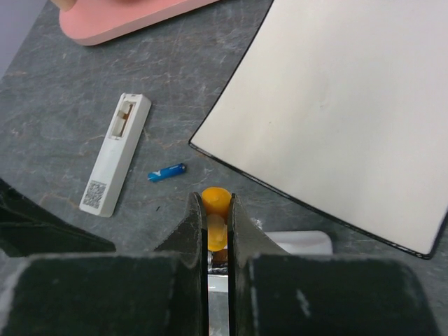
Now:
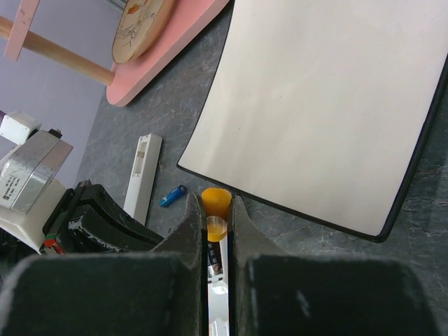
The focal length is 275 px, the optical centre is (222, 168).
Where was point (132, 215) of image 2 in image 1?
[108, 185]
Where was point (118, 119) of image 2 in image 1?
[72, 58]
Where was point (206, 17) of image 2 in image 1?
out of view
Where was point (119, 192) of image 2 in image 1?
[72, 149]
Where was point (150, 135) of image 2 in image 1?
[140, 96]
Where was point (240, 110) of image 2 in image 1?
[272, 105]
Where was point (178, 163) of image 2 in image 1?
[191, 141]
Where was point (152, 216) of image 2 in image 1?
[130, 189]
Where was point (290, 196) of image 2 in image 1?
[330, 203]
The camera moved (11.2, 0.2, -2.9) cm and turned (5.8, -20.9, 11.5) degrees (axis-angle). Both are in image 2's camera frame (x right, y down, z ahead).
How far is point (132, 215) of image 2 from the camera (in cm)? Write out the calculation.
Match in image 1: (108, 185)
Lens distortion: small
Without the rotation = (108, 185) rotated by (-5.8, 20.9, -11.5) degrees = (221, 222)
Disparity in x = 221 - 132 = 89 px
Pixels from centre = 221 - 222 = -1 px
Depth = (focal length * move right - pixels from centre * move ahead) / disparity = (275 * 11.2 - (-1) * (-2.9)) / 89 = (3080 - 2.9) / 89 = 3077.1 / 89 = 34.6 cm
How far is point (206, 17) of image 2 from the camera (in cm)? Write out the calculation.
Match in image 1: out of view, so can't triangulate
Depth by eye ≈ 34.5 cm
